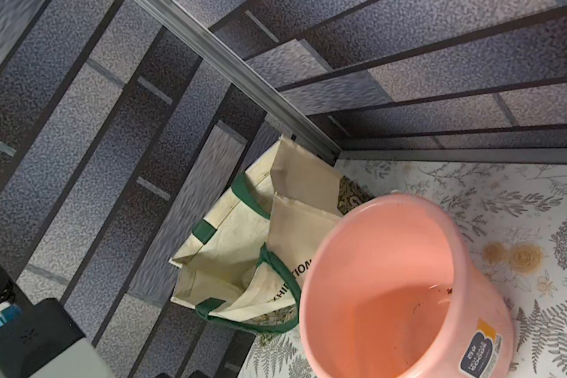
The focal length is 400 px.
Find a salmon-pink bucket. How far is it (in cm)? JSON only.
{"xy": [406, 323], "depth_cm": 56.6}
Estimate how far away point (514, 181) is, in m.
0.573
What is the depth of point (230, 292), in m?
0.772
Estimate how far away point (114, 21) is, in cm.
69.7
